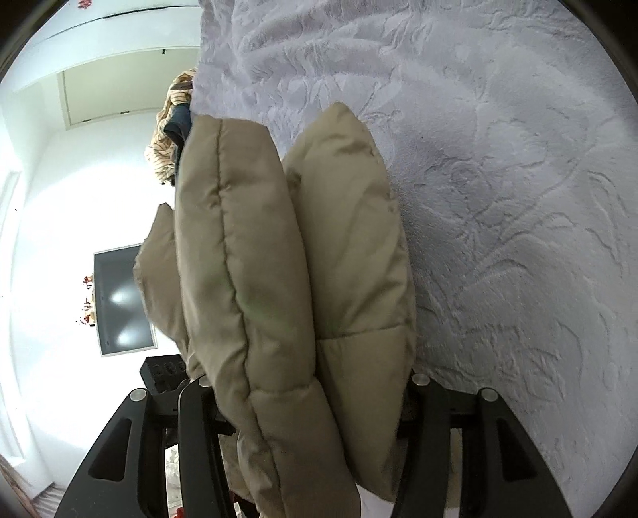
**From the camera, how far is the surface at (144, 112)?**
1803 millimetres.

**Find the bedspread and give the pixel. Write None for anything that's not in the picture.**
(518, 199)

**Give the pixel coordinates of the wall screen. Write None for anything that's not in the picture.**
(119, 299)

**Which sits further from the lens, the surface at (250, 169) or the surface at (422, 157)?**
The surface at (422, 157).

